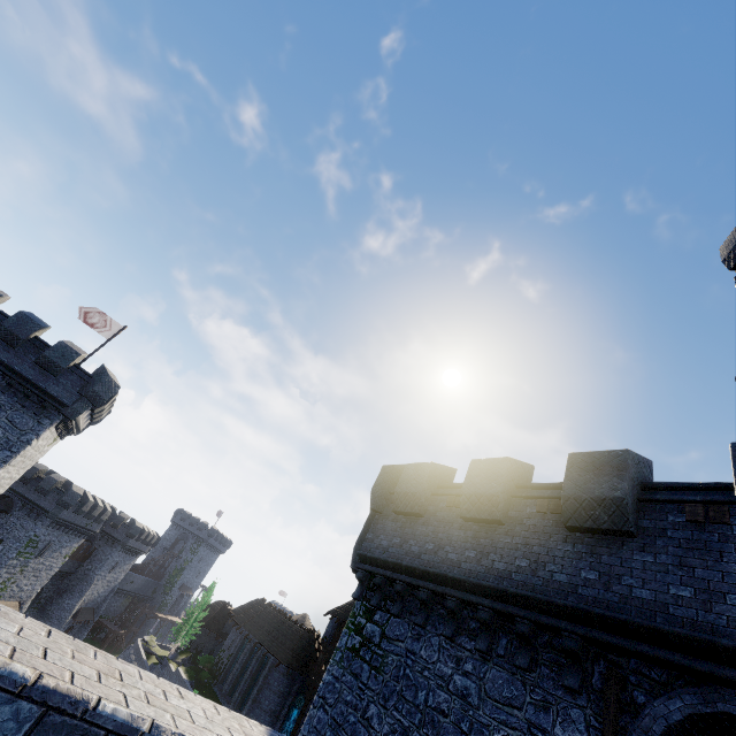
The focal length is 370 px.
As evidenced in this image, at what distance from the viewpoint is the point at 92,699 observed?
7.33 feet

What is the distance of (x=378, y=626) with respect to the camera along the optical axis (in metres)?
10.9

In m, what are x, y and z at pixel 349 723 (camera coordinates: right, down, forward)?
(-0.49, 9.14, 9.45)

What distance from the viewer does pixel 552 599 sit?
7.61 m

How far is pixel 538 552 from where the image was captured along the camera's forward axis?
8547 mm

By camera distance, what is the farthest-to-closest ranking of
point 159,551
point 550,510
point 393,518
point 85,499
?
point 159,551 → point 85,499 → point 393,518 → point 550,510

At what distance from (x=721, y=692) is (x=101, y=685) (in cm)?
825

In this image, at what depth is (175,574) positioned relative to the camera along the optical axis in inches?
3024

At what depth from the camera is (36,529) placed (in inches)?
1499

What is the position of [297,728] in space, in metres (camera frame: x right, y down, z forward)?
(-6.34, 32.30, 32.97)

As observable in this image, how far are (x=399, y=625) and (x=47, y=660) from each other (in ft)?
33.4

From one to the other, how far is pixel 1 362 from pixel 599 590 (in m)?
29.1

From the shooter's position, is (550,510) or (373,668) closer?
(550,510)

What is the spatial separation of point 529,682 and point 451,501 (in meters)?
4.65

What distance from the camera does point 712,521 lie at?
6.66 meters

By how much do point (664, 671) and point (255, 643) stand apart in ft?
154

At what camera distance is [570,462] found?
29.4 feet

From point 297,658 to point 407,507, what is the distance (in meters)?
36.4

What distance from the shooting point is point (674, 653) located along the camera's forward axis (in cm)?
596

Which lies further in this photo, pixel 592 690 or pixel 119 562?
pixel 119 562

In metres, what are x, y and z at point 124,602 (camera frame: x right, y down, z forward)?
(-44.16, 42.49, 66.81)

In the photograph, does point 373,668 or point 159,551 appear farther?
point 159,551

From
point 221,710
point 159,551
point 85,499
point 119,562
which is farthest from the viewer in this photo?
point 159,551
